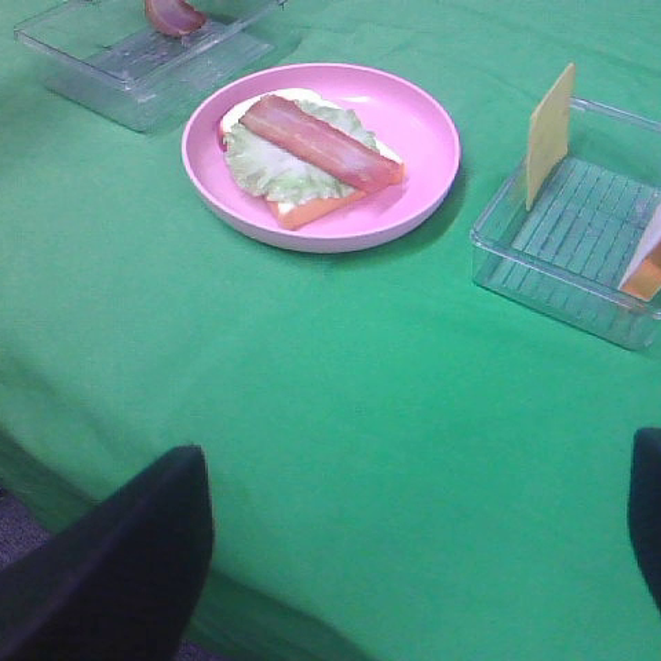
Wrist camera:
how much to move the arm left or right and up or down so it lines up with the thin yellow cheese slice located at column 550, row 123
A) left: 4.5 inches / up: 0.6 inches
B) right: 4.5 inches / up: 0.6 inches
B
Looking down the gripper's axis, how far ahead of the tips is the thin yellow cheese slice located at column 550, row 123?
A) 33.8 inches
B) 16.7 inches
B
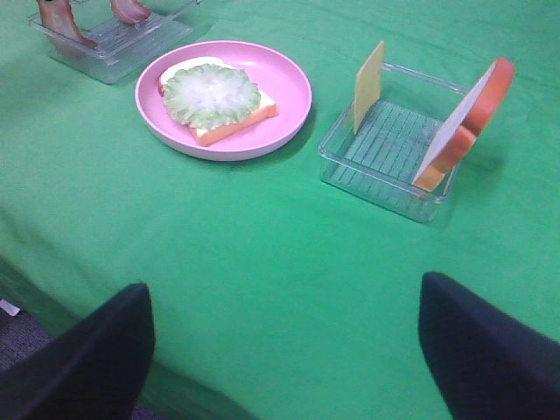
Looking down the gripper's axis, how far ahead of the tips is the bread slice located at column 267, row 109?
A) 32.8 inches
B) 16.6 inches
B
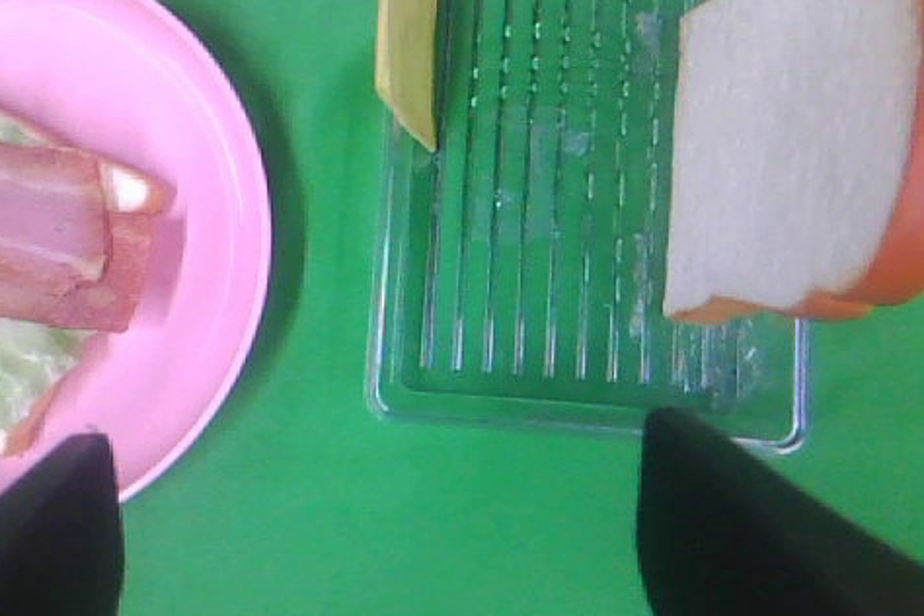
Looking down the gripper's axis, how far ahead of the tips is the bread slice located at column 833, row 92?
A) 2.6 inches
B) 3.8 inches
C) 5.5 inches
C
